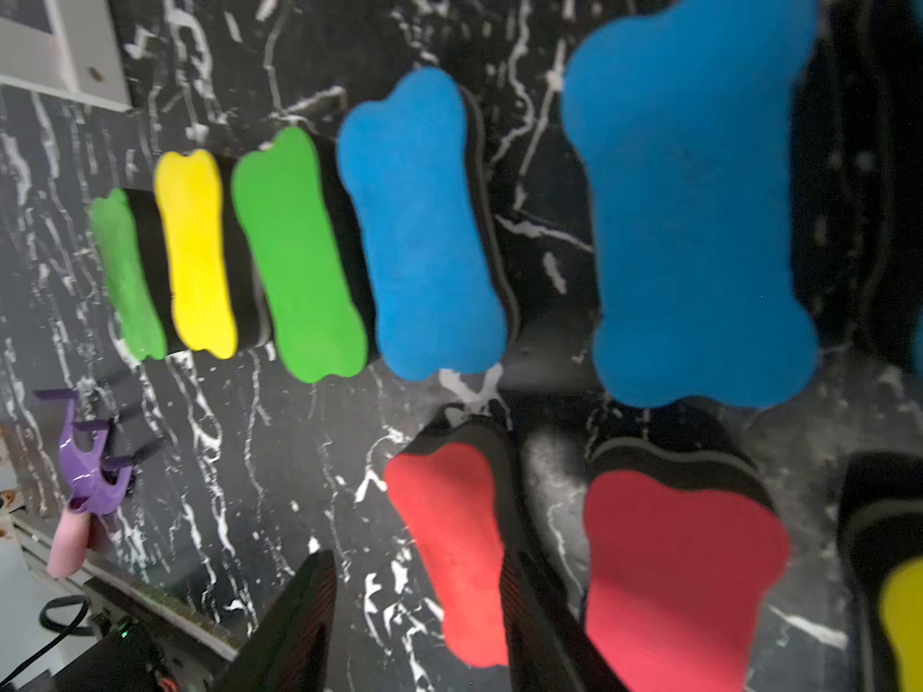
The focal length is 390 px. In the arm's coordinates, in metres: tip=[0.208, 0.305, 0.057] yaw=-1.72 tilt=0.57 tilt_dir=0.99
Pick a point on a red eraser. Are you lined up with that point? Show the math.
Red eraser: at (450, 526)
Going straight down, the gripper lands at: (460, 518)
Gap right in the picture ≈ -0.003 m
Gap up in the picture ≈ -0.005 m
Picture right, in the arm's axes = (cos(yaw), sin(yaw)) = (cos(-1.72), sin(-1.72)) = (-0.149, -0.989)
Picture up, in the arm's axes = (-sin(yaw), cos(yaw)) = (0.989, -0.149)
Move = gap right × picture right + gap up × picture up = -0.003 × (-0.149, -0.989) + (-0.005) × (0.989, -0.149) = (-0.004, 0.004) m
Goal = tip + move = (0.208, 0.305) + (-0.004, 0.004) = (0.204, 0.309) m
Length of the move = √((-0.004)² + 0.004²) = 0.006 m
Lined up (within 0.02 m)? 0.006 < 0.02, so yes
